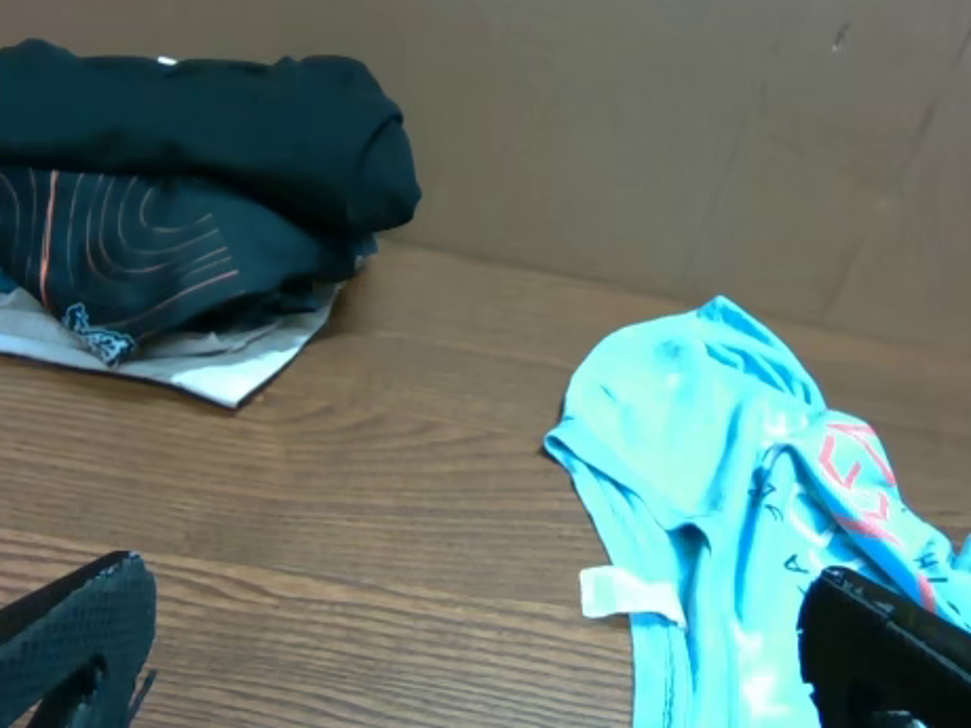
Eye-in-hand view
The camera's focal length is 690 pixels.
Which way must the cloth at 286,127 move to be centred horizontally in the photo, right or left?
right
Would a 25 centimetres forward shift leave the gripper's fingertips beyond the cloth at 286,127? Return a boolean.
false
